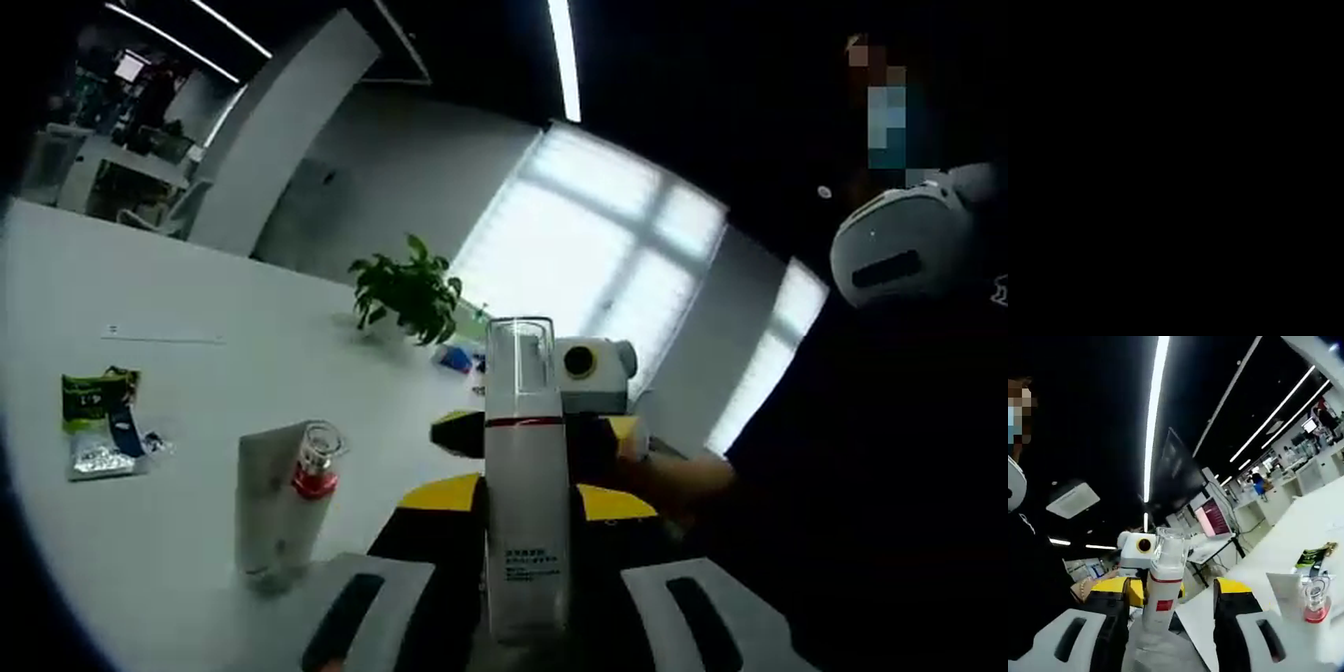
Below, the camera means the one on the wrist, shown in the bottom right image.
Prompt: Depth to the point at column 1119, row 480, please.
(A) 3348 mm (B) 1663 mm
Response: A

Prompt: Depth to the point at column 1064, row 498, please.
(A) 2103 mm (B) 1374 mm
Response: A

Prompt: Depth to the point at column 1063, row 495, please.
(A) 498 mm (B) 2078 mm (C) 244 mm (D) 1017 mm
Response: B

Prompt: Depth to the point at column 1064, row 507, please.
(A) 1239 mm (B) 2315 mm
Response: B

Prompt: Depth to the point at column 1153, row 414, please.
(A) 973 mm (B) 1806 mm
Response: B

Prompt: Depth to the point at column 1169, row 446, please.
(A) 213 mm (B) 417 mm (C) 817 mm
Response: C

